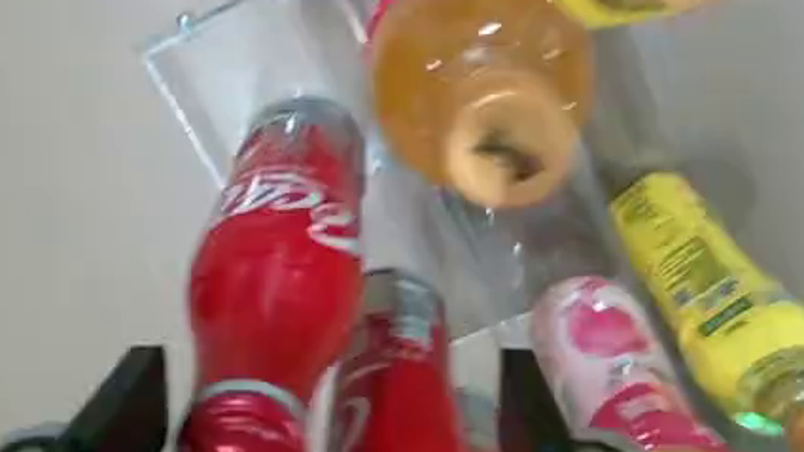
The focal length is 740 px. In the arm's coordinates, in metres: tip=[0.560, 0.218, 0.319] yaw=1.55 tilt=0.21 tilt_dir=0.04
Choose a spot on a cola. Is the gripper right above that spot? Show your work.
Cola: pixel (275, 314)
Where the gripper would land: (348, 239)
Error right in the image ≈ -0.017 m
Error up in the image ≈ -0.003 m
Image right, in the arm's axes = (cos(yaw), sin(yaw)) = (cos(1.55), sin(1.55)) = (0.021, 1.000)
Image up, in the arm's axes = (-sin(yaw), cos(yaw)) = (-1.000, 0.021)
Move = error right * image right + error up * image up = -0.017 * (0.021, 1.000) + (-0.003) * (-1.000, 0.021) = (0.003, -0.017) m
Target = tip + move = (0.560, 0.218) + (0.003, -0.017) = (0.563, 0.201) m
Distance to move = sqrt(0.003^2 + (-0.017)^2) = 0.017 m
Lined up (within 0.02 m)? 0.017 < 0.02, so yes
